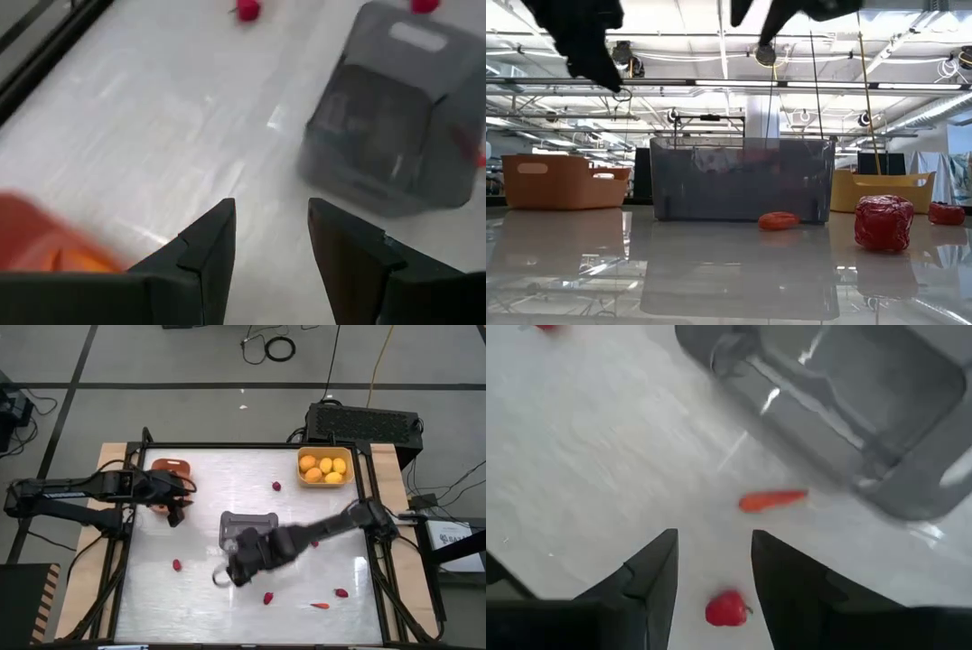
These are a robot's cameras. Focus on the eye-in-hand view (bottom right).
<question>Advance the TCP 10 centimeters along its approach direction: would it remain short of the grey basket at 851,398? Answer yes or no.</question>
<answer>Yes.</answer>
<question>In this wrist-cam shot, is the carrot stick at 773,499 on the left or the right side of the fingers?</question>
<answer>The carrot stick at 773,499? right.</answer>
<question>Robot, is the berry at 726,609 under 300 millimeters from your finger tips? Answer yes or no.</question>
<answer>Yes.</answer>
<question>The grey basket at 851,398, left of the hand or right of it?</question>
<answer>Right, judging by the image.</answer>
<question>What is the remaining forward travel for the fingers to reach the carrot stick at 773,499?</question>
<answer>13.3 centimeters more.</answer>
